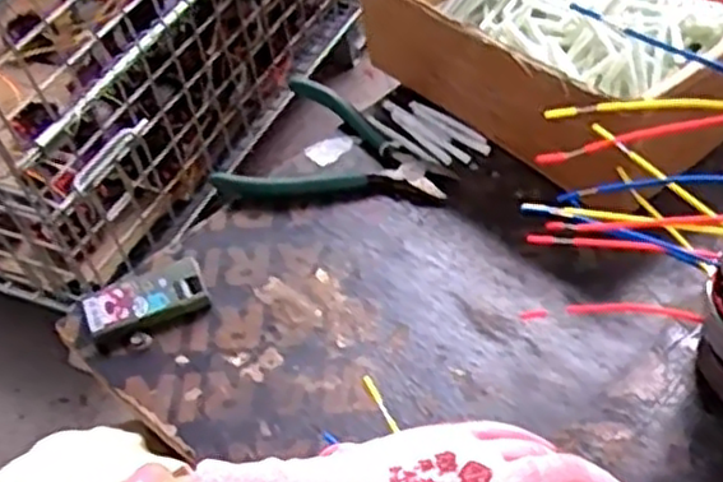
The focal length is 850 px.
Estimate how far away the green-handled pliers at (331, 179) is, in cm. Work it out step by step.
Edges: (210, 182), (428, 176)
Actual size across the view ≈ 14.5 cm
Size in pixels = √((428 - 210)² + (182 - 176)²) = 218 px
Distance = focal length · actual size / size in pixels = 850 · 14.5 / 218 = 56.5 cm
